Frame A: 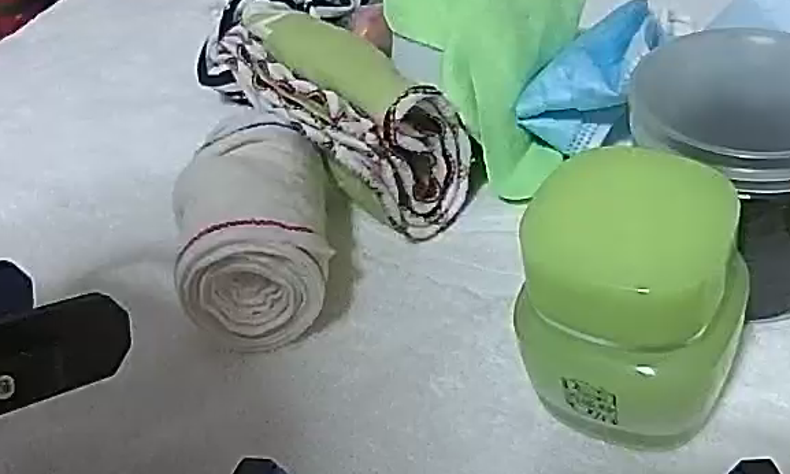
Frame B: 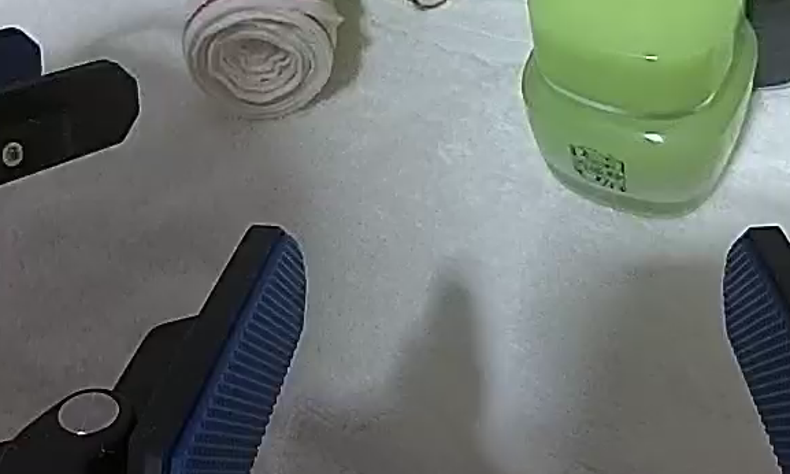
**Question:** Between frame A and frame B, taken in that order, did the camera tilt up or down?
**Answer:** down

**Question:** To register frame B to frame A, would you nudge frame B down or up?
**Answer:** down

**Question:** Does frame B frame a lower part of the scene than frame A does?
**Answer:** yes

